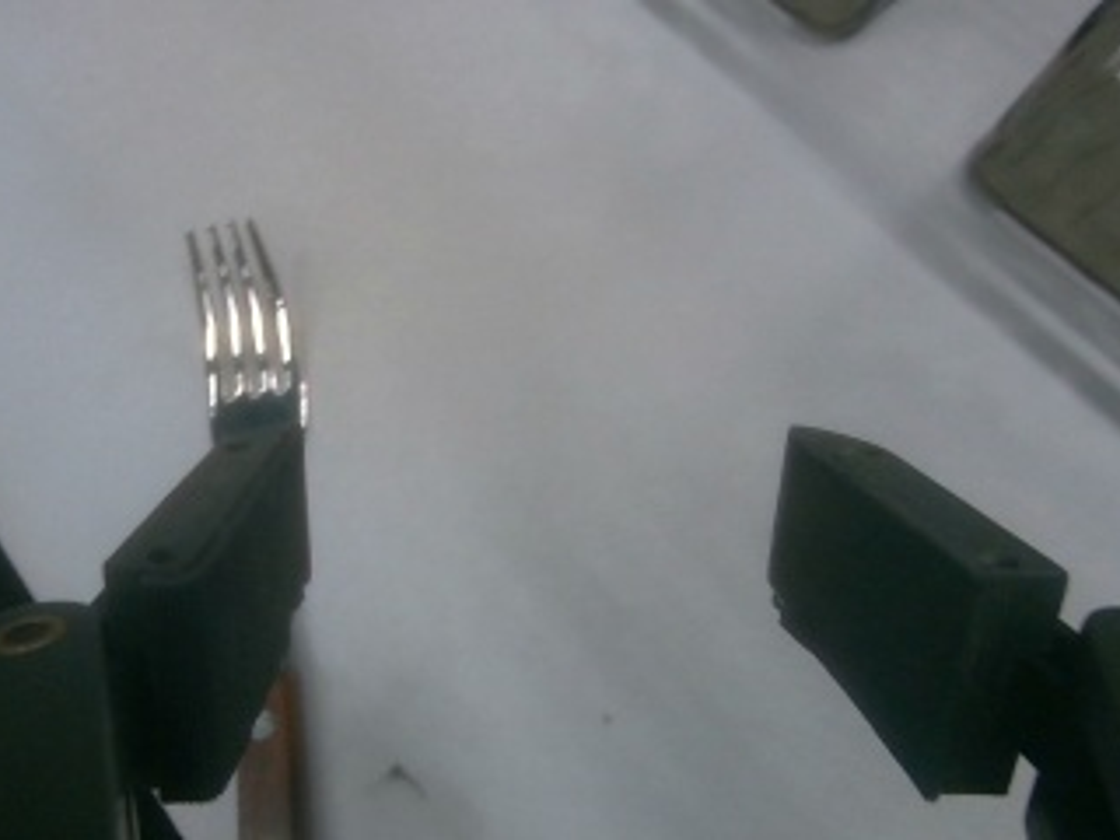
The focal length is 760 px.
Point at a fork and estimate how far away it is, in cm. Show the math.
Position in the image: (253, 376)
Endpoints: (203, 336), (290, 324)
Span in the image = √((290 - 203)² + (336 - 324)²) = 88 px
Physical span ≈ 2.3 cm
Depth = focal length · physical span / span in the image = 760 · 2.3 / 88 = 19.9 cm
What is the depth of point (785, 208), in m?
0.19
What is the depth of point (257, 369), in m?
0.19
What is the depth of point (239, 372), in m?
0.19
